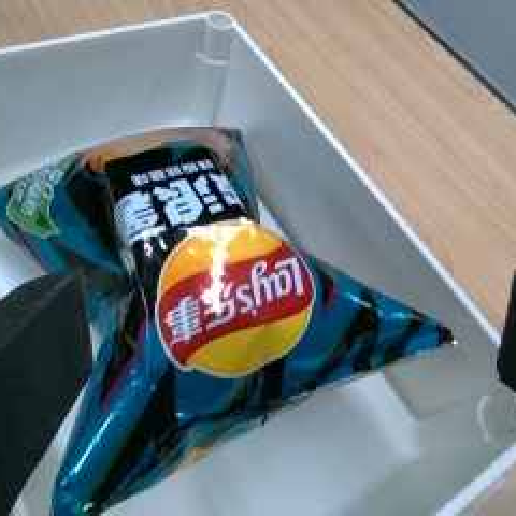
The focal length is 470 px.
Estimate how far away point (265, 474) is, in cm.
23.3
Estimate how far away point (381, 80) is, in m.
0.414
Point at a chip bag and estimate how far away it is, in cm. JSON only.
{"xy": [248, 327], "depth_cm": 16.1}
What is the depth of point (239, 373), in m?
0.162
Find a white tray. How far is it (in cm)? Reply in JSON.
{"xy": [396, 446], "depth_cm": 25.1}
